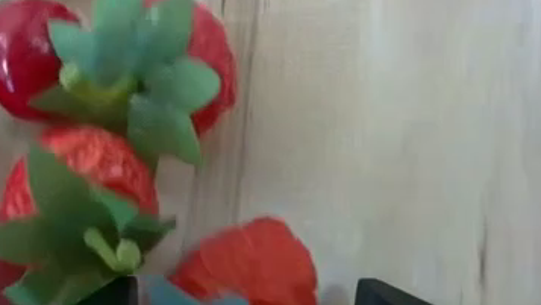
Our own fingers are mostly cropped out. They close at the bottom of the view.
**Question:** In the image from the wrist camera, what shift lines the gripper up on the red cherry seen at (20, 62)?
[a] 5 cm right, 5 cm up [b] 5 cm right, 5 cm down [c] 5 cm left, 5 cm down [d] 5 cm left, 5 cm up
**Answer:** d

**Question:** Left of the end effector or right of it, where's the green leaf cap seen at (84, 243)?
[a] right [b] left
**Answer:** b

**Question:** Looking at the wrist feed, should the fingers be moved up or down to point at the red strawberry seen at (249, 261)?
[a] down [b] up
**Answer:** b

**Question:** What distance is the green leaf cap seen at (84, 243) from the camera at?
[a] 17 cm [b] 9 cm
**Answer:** b

